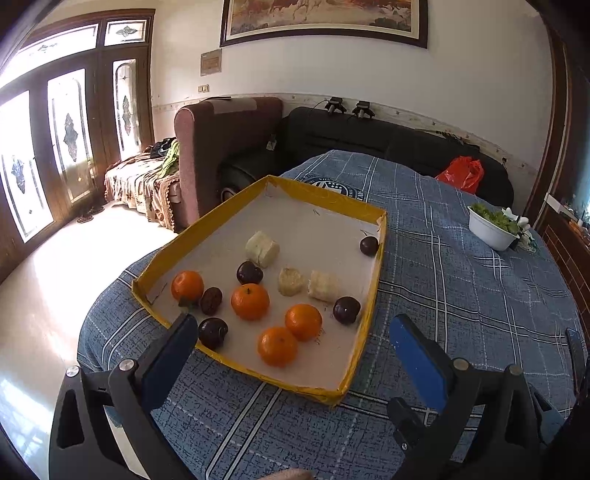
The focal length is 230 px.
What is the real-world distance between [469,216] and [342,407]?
59.4cm

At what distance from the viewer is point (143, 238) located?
1.518m

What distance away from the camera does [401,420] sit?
0.096m

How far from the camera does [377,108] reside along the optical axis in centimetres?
144.4

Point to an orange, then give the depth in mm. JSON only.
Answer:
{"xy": [277, 345], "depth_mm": 175}

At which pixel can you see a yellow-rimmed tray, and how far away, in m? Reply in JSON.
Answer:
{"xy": [373, 295], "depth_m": 0.214}

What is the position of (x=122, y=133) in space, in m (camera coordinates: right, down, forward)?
(-2.247, -1.500, 2.039)

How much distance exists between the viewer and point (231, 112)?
1.235m

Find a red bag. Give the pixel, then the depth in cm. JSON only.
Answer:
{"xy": [461, 174], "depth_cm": 91.8}

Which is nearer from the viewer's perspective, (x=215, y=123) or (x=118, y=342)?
(x=118, y=342)

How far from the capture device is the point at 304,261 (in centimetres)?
30.3

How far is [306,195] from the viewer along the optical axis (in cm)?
40.8

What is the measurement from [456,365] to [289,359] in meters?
0.141

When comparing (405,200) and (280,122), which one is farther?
(280,122)

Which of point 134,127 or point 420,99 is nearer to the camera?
point 420,99

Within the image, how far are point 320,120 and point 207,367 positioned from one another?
1.704 meters

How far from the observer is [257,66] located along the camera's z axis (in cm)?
159.8

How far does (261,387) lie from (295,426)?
0.151 feet

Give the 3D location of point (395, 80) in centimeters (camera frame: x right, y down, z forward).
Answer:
(77.6, -128.4, 125.2)

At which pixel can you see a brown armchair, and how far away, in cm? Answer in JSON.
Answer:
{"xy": [225, 144], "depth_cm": 133.0}

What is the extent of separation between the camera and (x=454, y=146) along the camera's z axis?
1.206 meters
